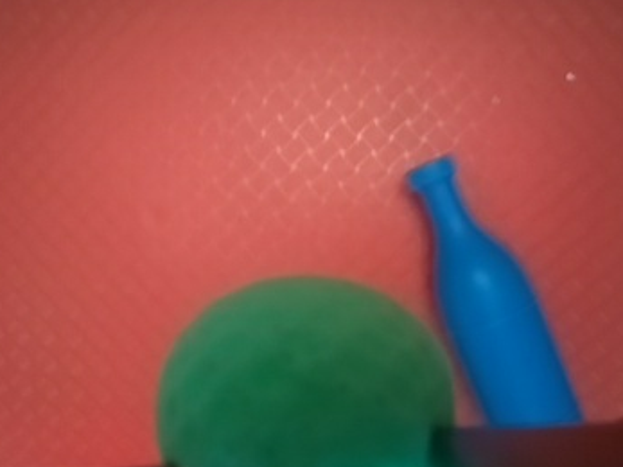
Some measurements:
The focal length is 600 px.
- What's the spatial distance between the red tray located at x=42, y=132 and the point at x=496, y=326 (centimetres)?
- ~18.7 cm
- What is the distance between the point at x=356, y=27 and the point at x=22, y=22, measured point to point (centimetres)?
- That's roughly 12.9 cm.
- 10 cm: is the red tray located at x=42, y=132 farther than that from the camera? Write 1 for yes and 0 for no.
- 1
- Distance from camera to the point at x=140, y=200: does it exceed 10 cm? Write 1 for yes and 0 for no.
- 1
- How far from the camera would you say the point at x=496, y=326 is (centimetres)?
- The camera is 20.8 cm from the point at x=496, y=326.
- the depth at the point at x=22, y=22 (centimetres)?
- Roughly 23.3 cm from the viewpoint.
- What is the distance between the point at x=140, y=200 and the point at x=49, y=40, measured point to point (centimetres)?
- It comes to 7.1 cm.
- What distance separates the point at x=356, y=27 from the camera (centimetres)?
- Roughly 22.3 cm from the viewpoint.
